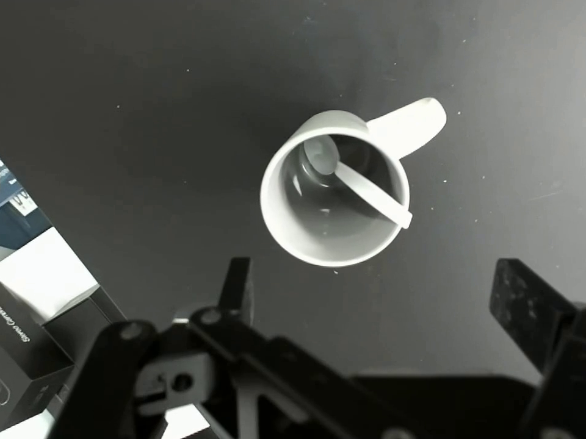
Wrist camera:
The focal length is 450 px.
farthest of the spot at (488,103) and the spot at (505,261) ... the spot at (488,103)
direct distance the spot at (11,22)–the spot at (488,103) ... 385 millimeters
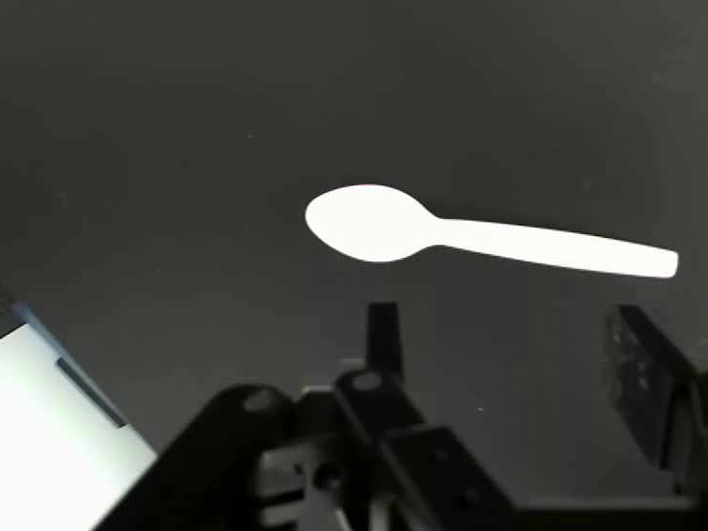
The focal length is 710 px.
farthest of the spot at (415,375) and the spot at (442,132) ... the spot at (415,375)
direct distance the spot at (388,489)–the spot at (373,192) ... 211 millimeters
